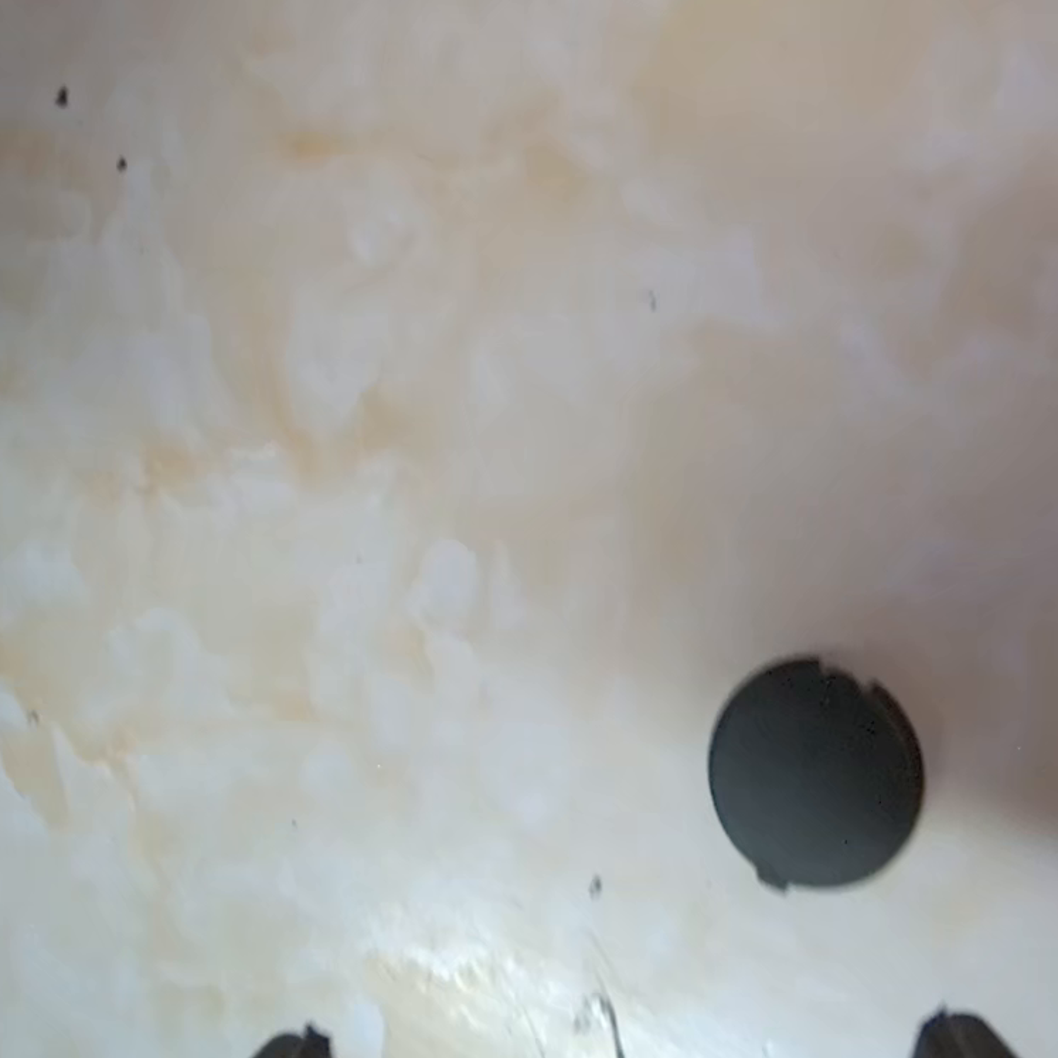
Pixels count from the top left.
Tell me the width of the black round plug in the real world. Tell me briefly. Close to 36 mm.
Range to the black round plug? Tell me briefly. Its depth is about 160 mm.
